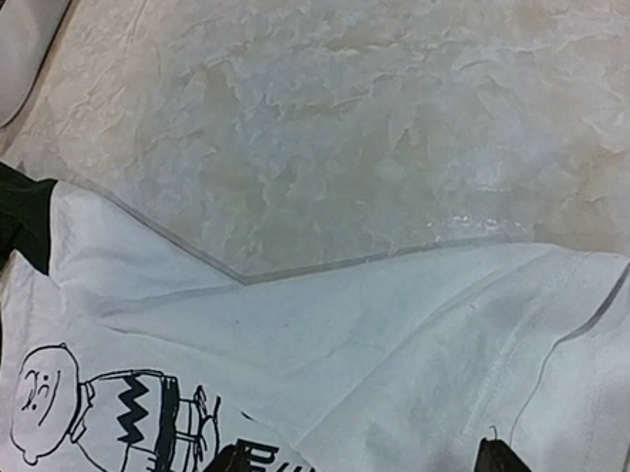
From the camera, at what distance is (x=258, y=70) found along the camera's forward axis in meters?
0.337

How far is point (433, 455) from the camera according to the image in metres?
0.207

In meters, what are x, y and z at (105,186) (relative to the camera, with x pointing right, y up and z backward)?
(-0.176, 0.040, -0.382)

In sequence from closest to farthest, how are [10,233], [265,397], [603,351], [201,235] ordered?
1. [603,351]
2. [265,397]
3. [201,235]
4. [10,233]

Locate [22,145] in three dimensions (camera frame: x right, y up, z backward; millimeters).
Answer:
(-332, 97, -474)

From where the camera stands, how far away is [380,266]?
0.841ft

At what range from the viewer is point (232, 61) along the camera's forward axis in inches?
13.82

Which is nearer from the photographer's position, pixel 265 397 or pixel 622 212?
pixel 622 212

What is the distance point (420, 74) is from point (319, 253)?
0.124 m

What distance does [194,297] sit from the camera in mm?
301

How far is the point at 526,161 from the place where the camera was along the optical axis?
0.786 feet

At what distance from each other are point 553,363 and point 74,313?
0.347 meters

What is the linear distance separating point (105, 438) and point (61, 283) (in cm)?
13.4

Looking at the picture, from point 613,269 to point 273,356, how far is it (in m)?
0.188

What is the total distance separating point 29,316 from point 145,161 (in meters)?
0.187

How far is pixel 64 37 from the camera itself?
494 mm

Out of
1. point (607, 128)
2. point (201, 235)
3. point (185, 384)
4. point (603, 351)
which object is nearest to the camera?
point (603, 351)

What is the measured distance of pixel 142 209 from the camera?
1.167 feet

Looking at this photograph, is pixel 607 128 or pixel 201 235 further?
pixel 201 235

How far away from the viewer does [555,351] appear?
0.695 ft

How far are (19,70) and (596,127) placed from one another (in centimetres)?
56.2

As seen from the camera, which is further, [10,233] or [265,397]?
[10,233]

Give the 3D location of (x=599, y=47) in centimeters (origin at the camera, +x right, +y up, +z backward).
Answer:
(16.3, 10.9, -23.2)
